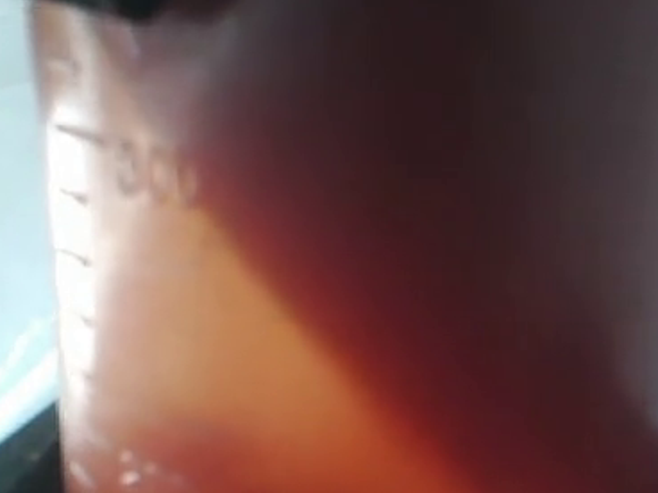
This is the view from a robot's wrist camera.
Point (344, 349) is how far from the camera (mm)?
Depth: 72 millimetres.
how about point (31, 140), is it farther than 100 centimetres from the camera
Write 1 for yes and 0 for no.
0
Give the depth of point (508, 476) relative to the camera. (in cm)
7.9 centimetres, roughly.
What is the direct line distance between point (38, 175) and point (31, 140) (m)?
Roughly 0.023 metres in a straight line.
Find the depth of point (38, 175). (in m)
Its depth is about 0.507 metres.
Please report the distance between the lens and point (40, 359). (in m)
About 0.478 metres.
